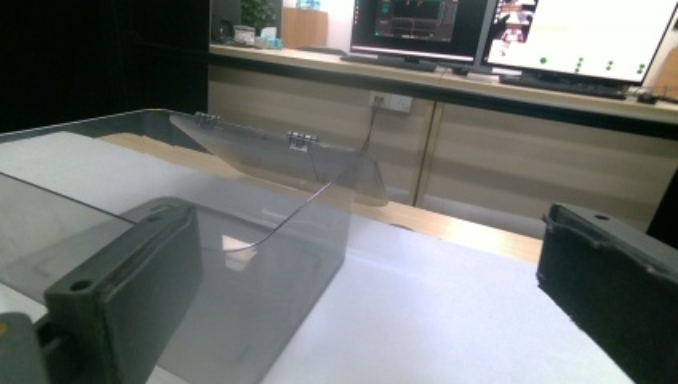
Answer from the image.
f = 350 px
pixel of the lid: (280, 157)
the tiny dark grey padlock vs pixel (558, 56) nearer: no tiny dark grey padlock in view
